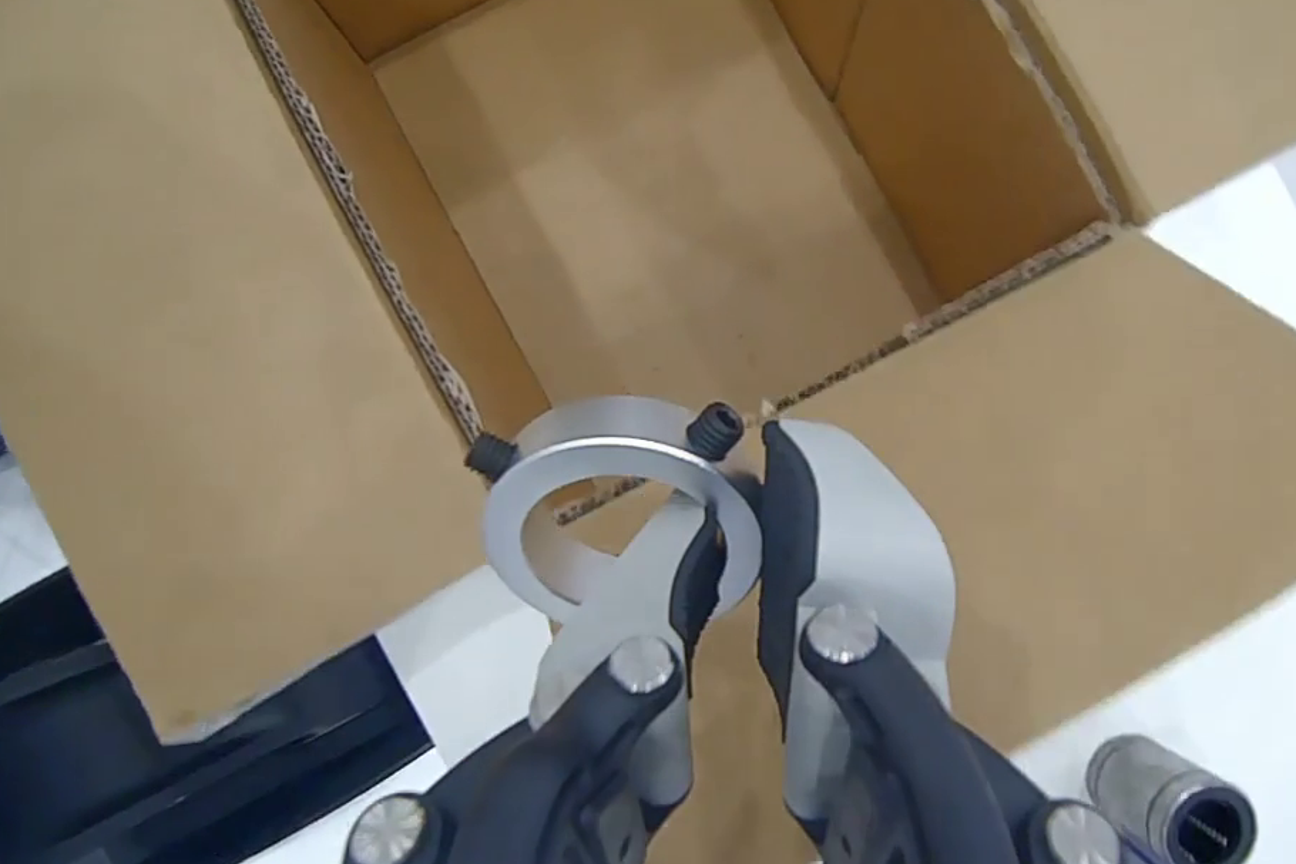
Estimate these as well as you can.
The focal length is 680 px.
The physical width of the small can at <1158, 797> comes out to 0.046 m.
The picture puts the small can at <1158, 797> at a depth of 0.322 m.
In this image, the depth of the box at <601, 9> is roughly 0.376 m.
